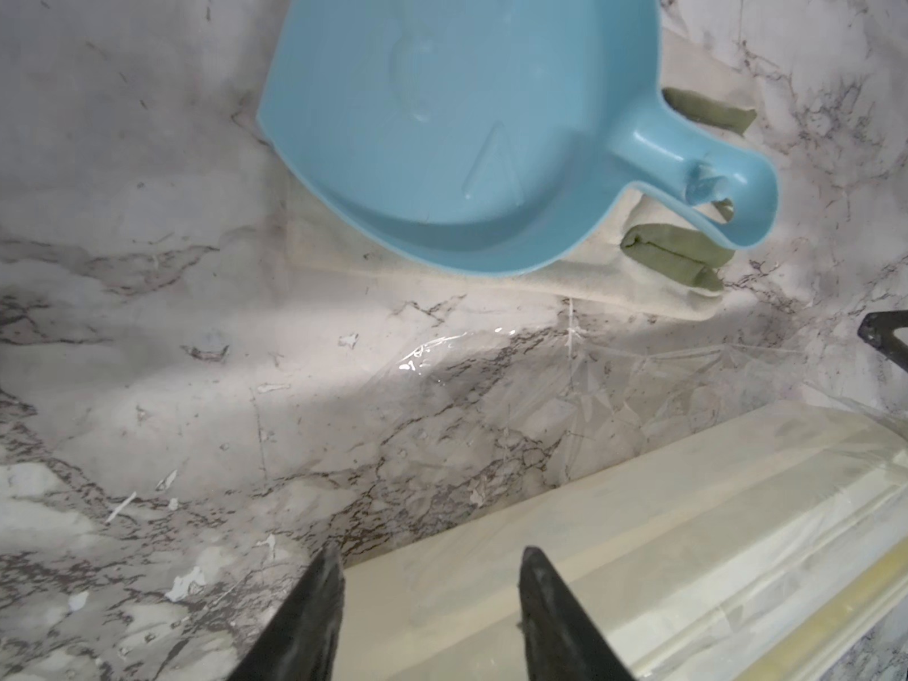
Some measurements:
how far should the hand go to the side and up or down to be in front of the blue scoop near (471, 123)
In inches, please. No need to be exact. Format: JSON Use signs: + is right and down.

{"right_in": 1, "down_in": -4}

How far ahead along the tool axis is the blue scoop from the TCP? In inches, please. No need to be exact. Format: JSON

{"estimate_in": 4}

